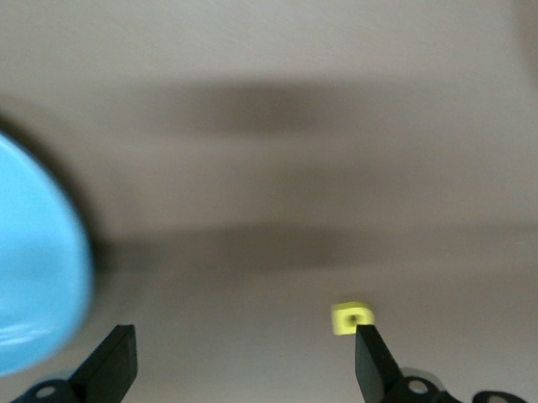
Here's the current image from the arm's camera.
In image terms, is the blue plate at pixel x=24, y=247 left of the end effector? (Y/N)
Y
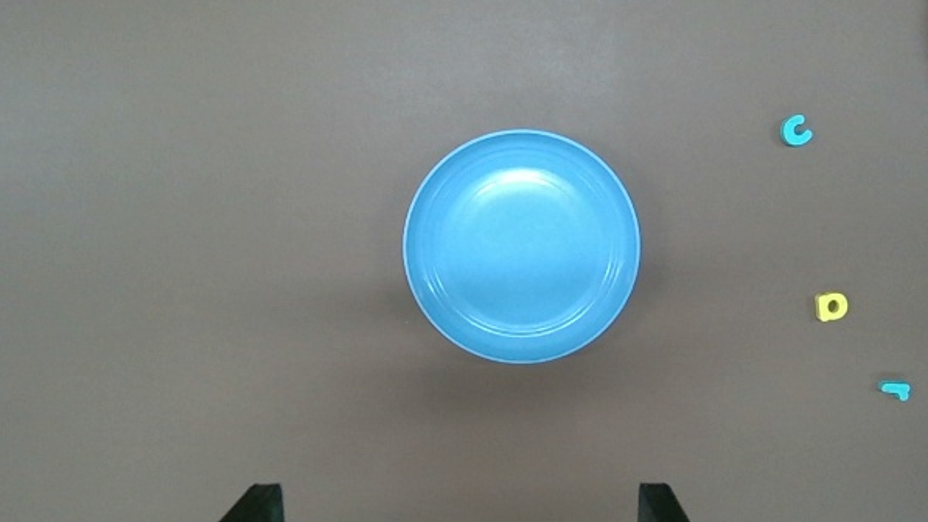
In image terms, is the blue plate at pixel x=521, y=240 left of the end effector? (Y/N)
N
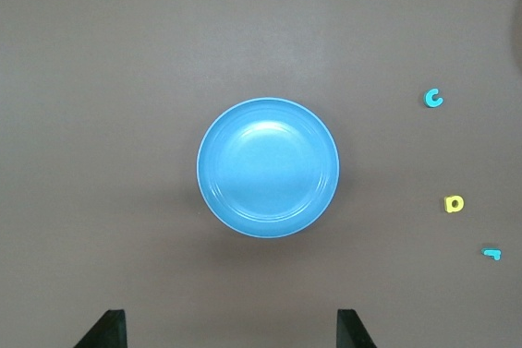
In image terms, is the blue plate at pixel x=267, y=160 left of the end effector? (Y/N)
N
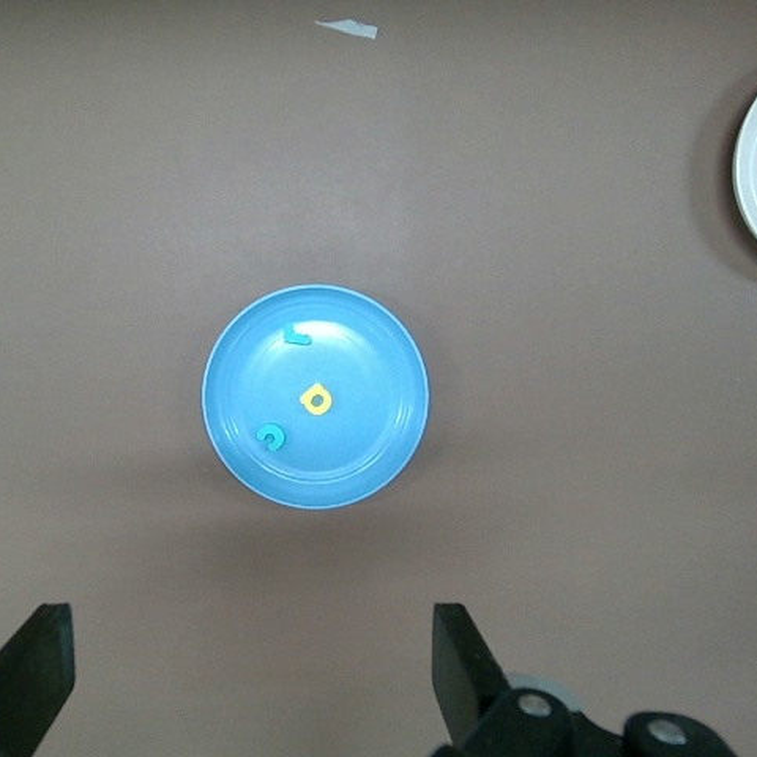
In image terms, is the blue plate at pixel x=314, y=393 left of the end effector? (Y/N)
N
